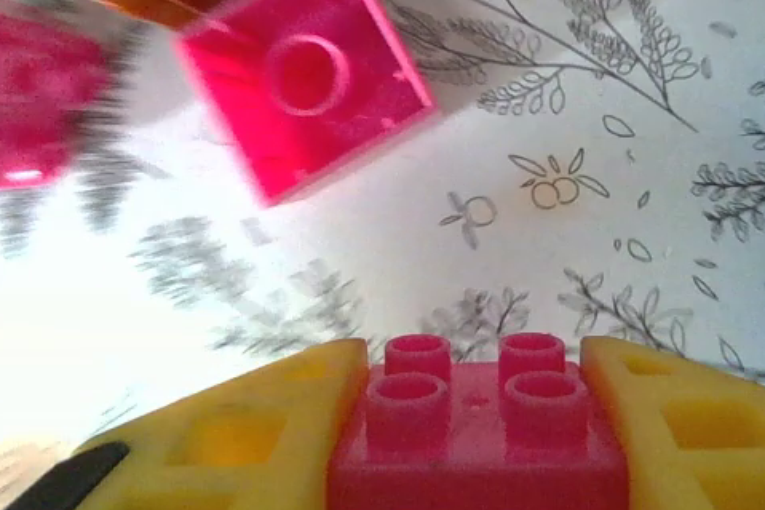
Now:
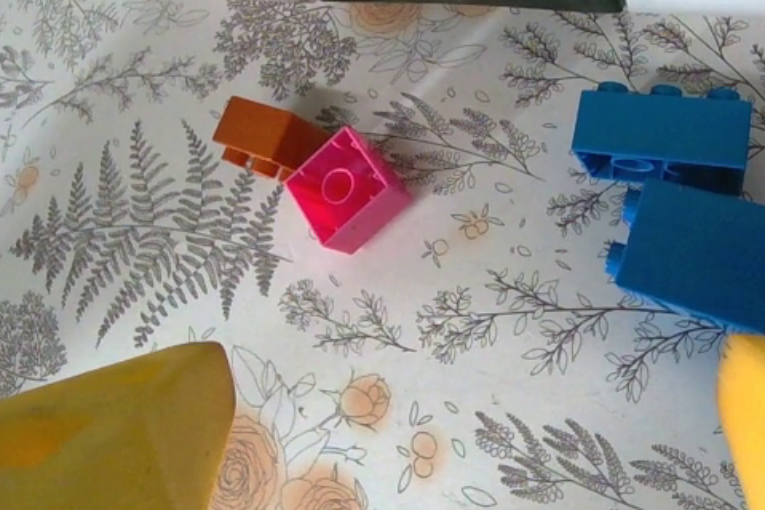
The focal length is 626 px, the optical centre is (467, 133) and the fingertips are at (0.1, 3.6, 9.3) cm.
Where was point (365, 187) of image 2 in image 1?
[371, 92]
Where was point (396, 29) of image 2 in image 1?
out of view
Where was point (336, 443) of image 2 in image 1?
out of view
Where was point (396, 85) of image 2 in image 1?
out of view
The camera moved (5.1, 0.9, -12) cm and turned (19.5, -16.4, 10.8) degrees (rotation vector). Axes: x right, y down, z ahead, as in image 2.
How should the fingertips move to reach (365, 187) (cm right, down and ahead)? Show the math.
Match in image 1: (371, 92)
Lens distortion: small
Without the rotation = (371, 92) rotated by (-19.5, 16.4, -10.8) degrees = (567, 312)
Disparity in x = 567 - 365 = 202 px
Pixels from centre = 567 - 467 = 100 px
Depth = (focal length * move right - pixels from centre * move ahead) / disparity = (626 * 5.1 - 100 * (-12)) / 202 = (3192.6 - (-1200)) / 202 = 4392.6 / 202 = 21.7 cm
Right of the camera = (x - centre x) * depth / focal length = (365 - 467) * 21.7 / 626 = -3.5 cm
Down from the camera = (y - centre y) * depth / focal length = (187 - 133) * 21.7 / 626 = 1.9 cm
From the fingertips = (right, down, depth) - fingertips = (-3.5, 1.9, 21.7) - (0.1, 3.6, 9.3) = (-3.6, -1.7, 12.4) cm
Between the fingers? no
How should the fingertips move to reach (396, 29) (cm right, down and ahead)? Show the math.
Match in image 1: out of view, so can't triangulate
Depth: about 26.1 cm
Right of the camera = (x - centre x) * depth / focal length = (396 - 467) * 26.1 / 626 = -3.0 cm
Down from the camera = (y - centre y) * depth / focal length = (29 - 133) * 26.1 / 626 = -4.3 cm
From the fingertips = (right, down, depth) - fingertips = (-3.0, -4.3, 26.1) - (0.1, 3.6, 9.3) = (-3.1, -7.9, 16.8) cm
Between the fingers? no
